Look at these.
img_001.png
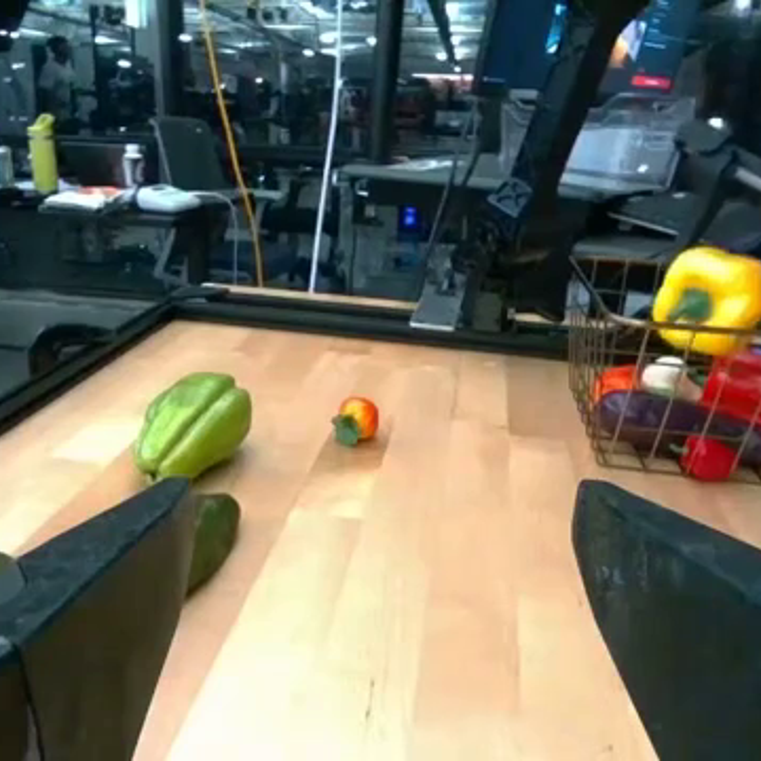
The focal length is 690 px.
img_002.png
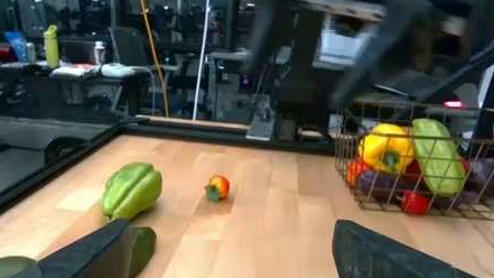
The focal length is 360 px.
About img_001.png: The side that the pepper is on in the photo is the left.
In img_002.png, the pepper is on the right.
